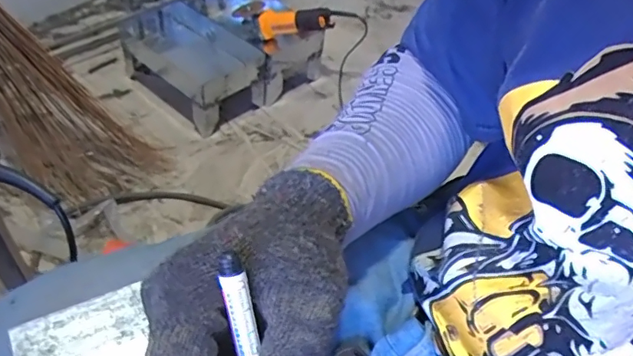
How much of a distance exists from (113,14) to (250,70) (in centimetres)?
71.8

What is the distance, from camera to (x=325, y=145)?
12.76 inches

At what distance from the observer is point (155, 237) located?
3.620 feet

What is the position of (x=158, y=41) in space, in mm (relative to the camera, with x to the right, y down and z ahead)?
(-466, -401, 1501)

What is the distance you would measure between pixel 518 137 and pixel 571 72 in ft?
0.137

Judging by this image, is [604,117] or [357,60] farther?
[357,60]

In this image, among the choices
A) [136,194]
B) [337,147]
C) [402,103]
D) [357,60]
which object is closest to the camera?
[337,147]

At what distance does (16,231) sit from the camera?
3.475 ft

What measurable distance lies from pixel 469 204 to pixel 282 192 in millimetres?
137

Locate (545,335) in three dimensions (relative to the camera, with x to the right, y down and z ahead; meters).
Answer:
(0.105, 0.073, 0.245)

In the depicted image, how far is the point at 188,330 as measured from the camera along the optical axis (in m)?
0.203

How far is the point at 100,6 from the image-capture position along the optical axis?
1751 mm

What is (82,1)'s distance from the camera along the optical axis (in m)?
1.746

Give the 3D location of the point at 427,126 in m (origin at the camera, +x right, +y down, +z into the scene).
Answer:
(0.077, -0.035, 0.365)

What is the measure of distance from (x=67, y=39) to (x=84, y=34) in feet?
0.189

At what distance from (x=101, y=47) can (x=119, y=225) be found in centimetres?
75.0

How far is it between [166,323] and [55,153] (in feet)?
3.706

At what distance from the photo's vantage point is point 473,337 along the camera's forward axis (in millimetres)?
315

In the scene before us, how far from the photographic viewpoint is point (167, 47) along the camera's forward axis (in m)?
1.506

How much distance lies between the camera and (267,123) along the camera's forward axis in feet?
4.593

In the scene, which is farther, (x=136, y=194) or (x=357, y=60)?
(x=357, y=60)

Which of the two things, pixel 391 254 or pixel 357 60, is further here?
pixel 357 60

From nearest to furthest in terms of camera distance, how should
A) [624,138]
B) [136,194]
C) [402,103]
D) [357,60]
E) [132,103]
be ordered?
[624,138]
[402,103]
[136,194]
[132,103]
[357,60]
